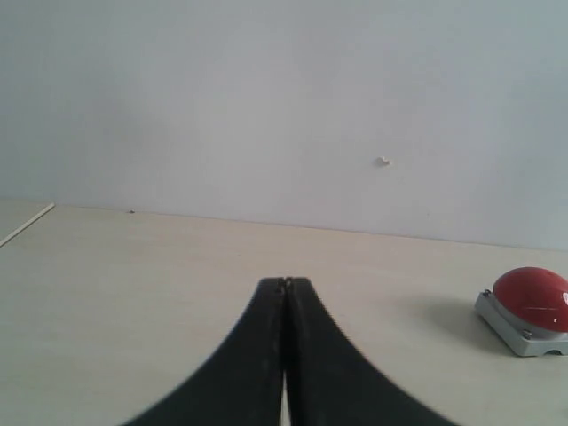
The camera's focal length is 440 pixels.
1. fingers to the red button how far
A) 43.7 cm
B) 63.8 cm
A
